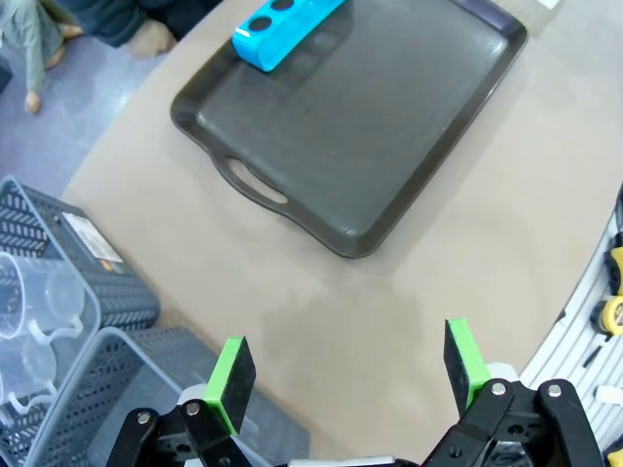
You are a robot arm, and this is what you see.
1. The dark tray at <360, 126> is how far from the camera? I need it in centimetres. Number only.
37.3
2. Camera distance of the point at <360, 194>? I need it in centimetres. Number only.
36.6
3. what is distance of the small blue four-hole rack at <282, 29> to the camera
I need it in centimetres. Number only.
34.8
